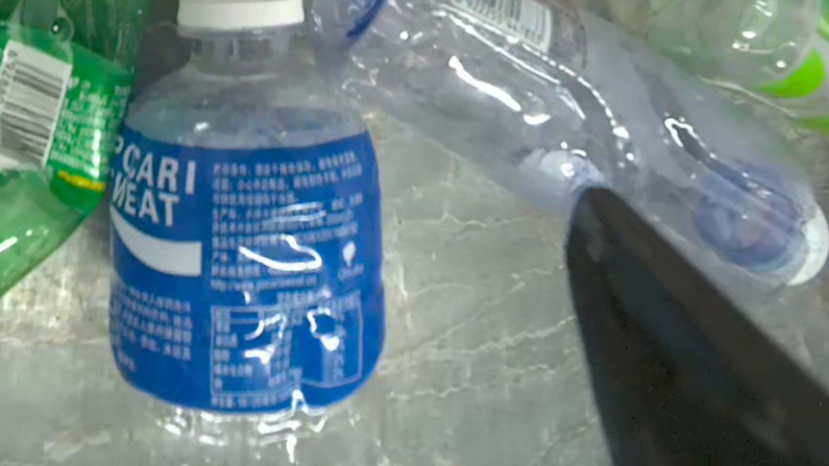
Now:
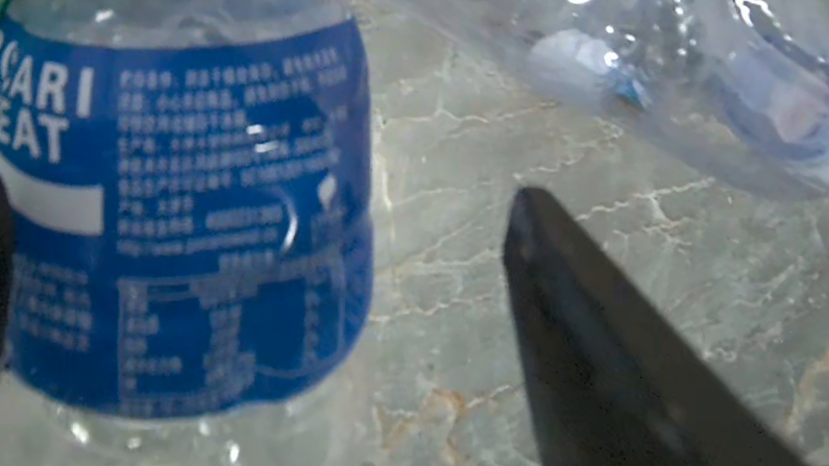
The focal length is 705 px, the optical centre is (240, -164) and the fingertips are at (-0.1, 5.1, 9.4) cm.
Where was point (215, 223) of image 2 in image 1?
[274, 270]
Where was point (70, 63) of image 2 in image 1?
[180, 157]
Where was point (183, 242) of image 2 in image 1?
[253, 282]
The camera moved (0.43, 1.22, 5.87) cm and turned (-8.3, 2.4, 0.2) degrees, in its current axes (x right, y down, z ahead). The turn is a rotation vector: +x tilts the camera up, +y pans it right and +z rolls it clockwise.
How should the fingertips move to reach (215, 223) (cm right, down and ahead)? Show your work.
Same point in image 1: (274, 270)
Lens distortion: small, but non-square pixels can throw off triangulation
Depth ≈ 9.4 cm
Right of the camera ≈ -0.4 cm
Down from the camera ≈ 4.8 cm
Offset = (right, down, depth) − fingertips = (-0.4, 4.8, 9.4) − (-0.1, 5.1, 9.4) = (-0.3, -0.3, 0.0) cm
Is that point where the fingertips would close? yes
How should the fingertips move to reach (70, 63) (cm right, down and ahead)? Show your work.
Same point in image 1: (180, 157)
Lens distortion: small
Without the rotation = (180, 157) rotated by (8.3, -2.4, -0.2) degrees = (155, 42)
Parallax in x = 155 − 70 = 85 px
Pixels from centre = 155 − 240 = -85 px
Depth = (focal length × move right − pixels from centre × move ahead) ÷ parallax = (705 × 0.43 − (-85) × 5.87) ÷ 85 = (303.15 − (-498.95)) ÷ 85 = 802.1 ÷ 85 = 9.4 cm
Right of the camera ≈ -2.3 cm
Down from the camera ≈ 2.8 cm
Offset = (right, down, depth) − fingertips = (-2.3, 2.8, 9.4) − (-0.1, 5.1, 9.4) = (-2.2, -2.3, 0.0) cm
Is that point where the fingertips would close? no
